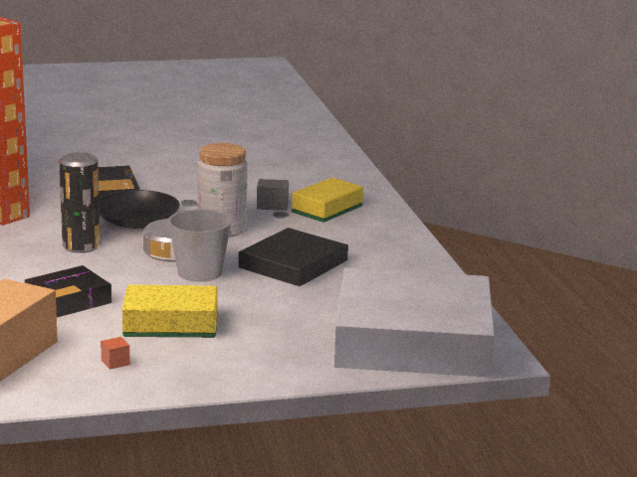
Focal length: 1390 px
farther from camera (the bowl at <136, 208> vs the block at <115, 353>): bowl
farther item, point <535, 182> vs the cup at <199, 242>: point <535, 182>
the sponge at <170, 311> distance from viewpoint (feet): 5.6
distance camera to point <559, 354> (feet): 11.6
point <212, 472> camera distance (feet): 9.7
